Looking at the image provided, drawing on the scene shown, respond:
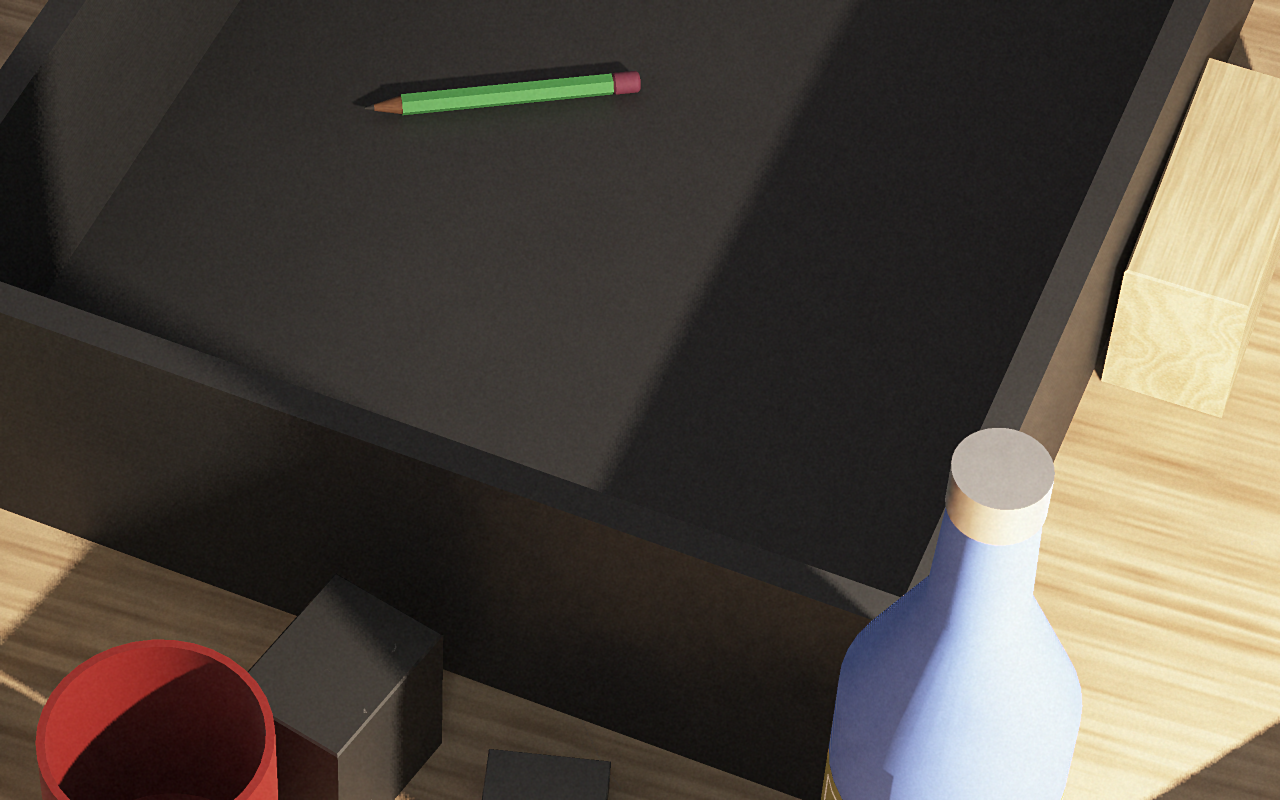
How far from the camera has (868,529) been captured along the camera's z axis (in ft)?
5.00

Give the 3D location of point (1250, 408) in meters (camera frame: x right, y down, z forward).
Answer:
(0.237, 0.003, 1.572)

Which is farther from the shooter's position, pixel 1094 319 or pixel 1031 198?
pixel 1031 198

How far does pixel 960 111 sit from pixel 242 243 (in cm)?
30.0

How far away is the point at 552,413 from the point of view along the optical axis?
5.090 ft

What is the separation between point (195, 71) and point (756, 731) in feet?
1.33

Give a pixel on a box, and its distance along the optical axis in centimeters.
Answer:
(352,697), 138.6 centimeters

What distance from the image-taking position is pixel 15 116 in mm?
1486

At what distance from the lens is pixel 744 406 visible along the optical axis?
1.56 metres

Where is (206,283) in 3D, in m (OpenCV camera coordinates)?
(-0.170, -0.046, 1.584)

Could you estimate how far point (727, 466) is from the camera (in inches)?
60.60

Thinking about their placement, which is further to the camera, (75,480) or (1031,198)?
(1031,198)

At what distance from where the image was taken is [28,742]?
4.760ft

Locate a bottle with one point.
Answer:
(964,654)

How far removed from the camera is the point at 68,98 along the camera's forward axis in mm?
1531

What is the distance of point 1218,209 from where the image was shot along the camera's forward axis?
5.072 feet

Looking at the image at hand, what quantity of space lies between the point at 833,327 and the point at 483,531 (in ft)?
0.77

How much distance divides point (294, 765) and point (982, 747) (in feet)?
0.92
